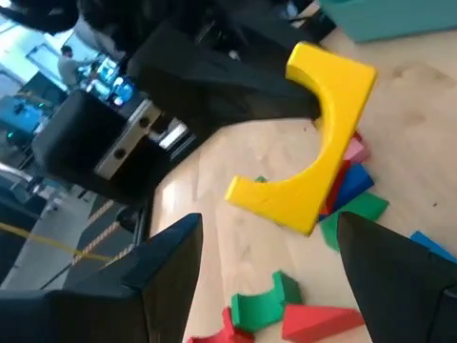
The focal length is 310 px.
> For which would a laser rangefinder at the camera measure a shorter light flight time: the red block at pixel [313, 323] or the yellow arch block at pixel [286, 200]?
the yellow arch block
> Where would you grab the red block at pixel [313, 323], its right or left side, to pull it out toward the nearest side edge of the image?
right
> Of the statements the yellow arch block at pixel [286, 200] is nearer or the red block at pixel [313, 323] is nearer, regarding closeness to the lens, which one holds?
the yellow arch block is nearer
